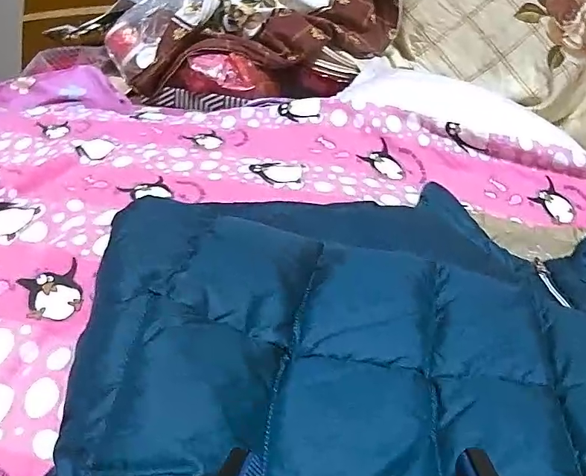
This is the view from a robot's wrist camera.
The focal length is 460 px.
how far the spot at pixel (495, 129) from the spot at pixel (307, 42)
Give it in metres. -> 0.411 metres
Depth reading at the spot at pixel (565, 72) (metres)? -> 0.761 metres
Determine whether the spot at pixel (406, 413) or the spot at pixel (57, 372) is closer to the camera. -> The spot at pixel (406, 413)
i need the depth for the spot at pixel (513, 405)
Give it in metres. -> 0.159 metres
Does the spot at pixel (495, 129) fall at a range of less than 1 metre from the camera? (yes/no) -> Yes
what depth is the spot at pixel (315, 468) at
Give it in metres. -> 0.131 metres
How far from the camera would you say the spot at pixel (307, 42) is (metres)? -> 0.760 metres
